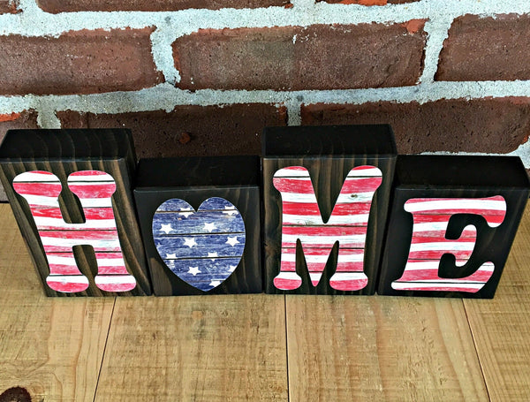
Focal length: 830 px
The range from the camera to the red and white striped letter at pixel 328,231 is 24.1 inches.
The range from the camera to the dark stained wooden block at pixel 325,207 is 23.6 inches.
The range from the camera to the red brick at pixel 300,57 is 26.2 inches.
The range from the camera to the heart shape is 24.3 inches.
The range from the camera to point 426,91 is 26.9 inches.
